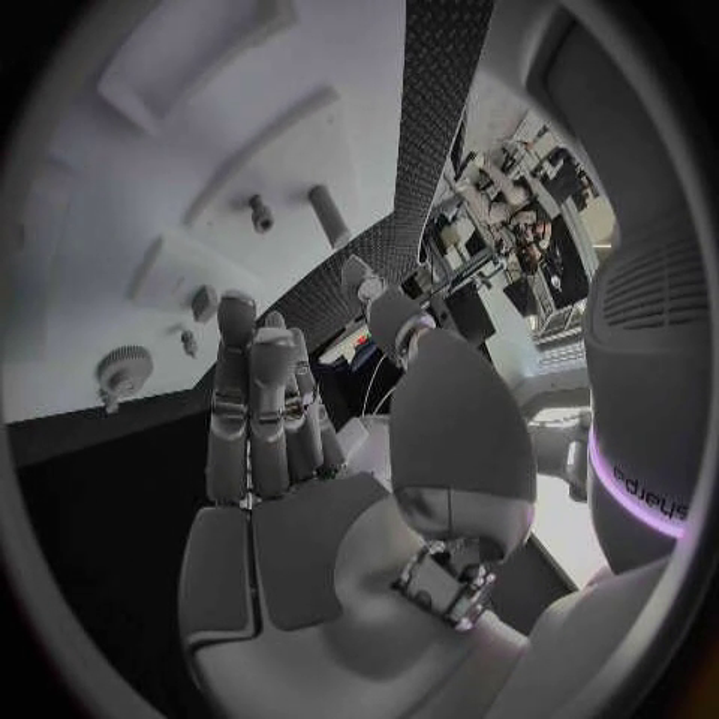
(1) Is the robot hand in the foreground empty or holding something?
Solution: Empty
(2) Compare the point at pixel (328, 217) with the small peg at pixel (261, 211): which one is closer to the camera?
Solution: the small peg
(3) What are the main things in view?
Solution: Robot hand, toothed wheel, small grey parts, pale surface, robot body with purple light, cluttered background
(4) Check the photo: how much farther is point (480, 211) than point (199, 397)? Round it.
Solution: 148 cm
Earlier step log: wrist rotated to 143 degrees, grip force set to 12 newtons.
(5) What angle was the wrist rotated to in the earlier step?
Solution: 143 degrees
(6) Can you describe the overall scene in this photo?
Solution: A grey robotic hand with jointed fingers reaches toward a pale surface holding several small grey parts, including a toothed wheel. Part of a robot's body with a glowing purple band is on the right. A cluttered workspace with assorted equipment is visible in the background.
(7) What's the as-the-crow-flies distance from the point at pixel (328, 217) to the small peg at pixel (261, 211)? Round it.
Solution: 5 cm
